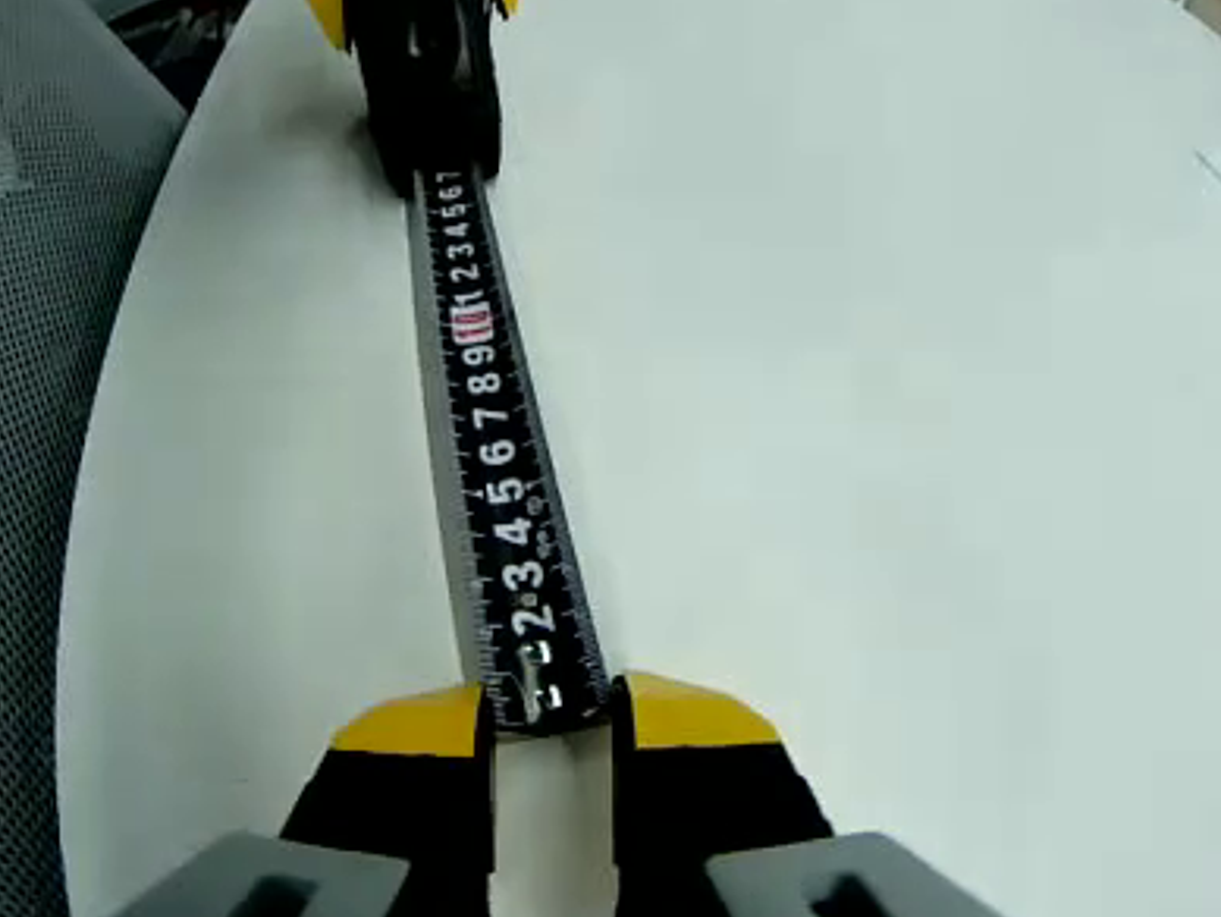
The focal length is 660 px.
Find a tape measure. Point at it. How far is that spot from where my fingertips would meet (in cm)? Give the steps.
Where the fingertips would meet: pixel (579, 673), depth ≈ 12.5 cm
Tape measure: pixel (510, 560), depth ≈ 13.0 cm
Ahead = object depth − fingertip depth = 13.0 − 12.5 = 0.5 cm
Right of the fingertips ≈ -1.4 cm
Down from the fingertips ≈ -2.3 cm
Straight-line distance = √(ahead² + right² + down²) = √(0.5² + (-1.4)² + (-2.3)²) = 2.7 cm
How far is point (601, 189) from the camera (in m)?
0.224
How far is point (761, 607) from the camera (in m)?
0.135
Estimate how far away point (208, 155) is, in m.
0.264
